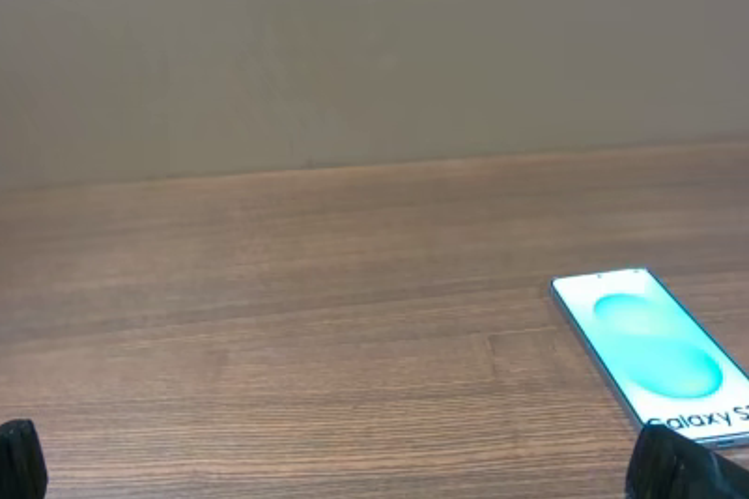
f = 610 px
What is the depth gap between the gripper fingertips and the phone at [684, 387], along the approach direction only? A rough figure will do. Something like 18 cm.
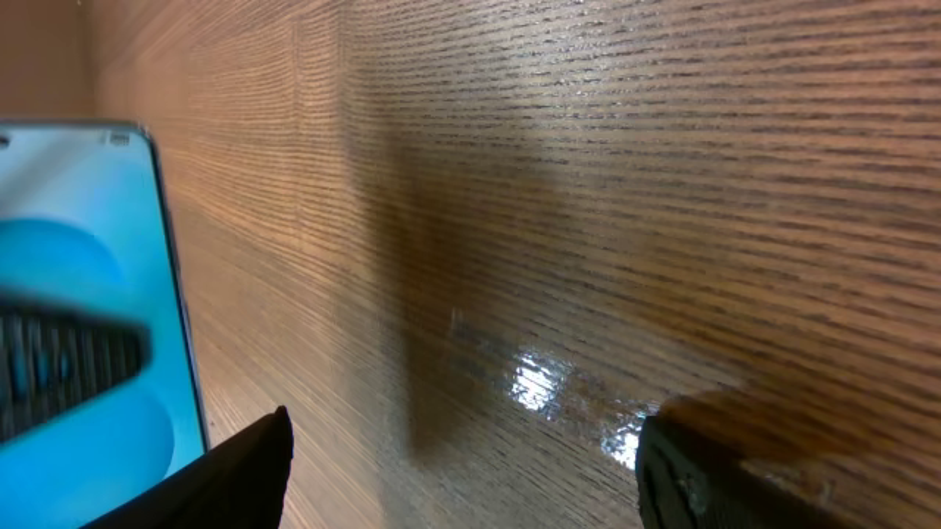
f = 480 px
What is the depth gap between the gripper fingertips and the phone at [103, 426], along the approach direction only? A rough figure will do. Something like 3 cm.
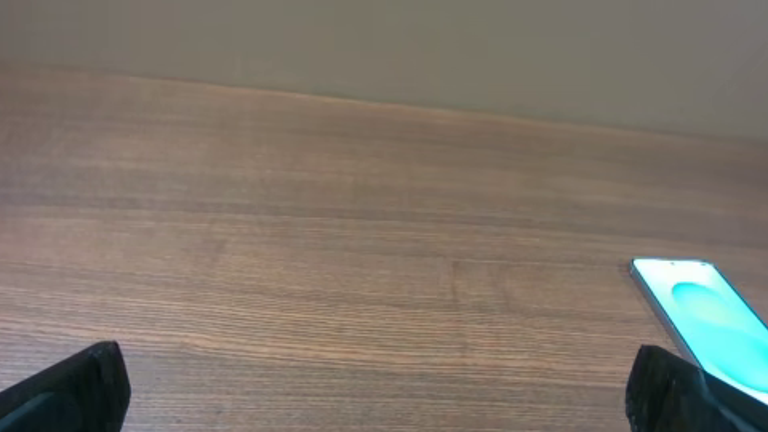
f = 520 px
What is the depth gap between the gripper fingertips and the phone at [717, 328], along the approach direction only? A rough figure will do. Something like 19 cm.
